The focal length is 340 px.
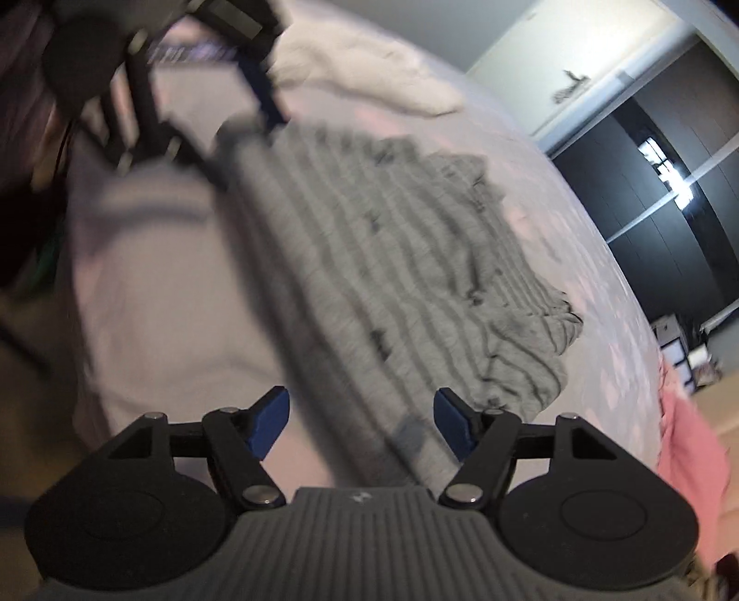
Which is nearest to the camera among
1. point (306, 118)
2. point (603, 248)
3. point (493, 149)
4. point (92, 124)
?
point (92, 124)

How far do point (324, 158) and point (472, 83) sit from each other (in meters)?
1.425

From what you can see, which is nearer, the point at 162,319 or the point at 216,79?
the point at 162,319

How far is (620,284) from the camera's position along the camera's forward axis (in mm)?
1015

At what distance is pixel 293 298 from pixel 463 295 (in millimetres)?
139

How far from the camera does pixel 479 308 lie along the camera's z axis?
0.852ft

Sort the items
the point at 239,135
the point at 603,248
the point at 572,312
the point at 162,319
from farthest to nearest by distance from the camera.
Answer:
the point at 603,248, the point at 572,312, the point at 239,135, the point at 162,319

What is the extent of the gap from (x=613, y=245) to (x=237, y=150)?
257.2 centimetres

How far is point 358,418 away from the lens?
0.150 m

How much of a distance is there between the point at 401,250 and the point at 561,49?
9.194ft

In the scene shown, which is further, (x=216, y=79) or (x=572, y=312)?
(x=572, y=312)

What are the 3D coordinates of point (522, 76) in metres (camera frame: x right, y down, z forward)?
(1.213, -1.798, 2.018)

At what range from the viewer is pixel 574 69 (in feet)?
5.635

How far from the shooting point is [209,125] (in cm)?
23.8

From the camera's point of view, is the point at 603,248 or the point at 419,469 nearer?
the point at 419,469

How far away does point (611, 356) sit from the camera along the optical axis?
0.547 metres

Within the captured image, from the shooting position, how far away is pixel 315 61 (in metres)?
0.342

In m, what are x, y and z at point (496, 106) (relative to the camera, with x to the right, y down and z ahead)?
(0.564, -0.872, 1.224)

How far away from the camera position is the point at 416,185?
312mm

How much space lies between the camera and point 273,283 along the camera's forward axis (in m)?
0.186

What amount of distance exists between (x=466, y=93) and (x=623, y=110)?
1779 millimetres

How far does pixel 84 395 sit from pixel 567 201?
1.282 meters

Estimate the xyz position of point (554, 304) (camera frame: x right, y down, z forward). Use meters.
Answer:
(0.256, -0.009, 0.421)
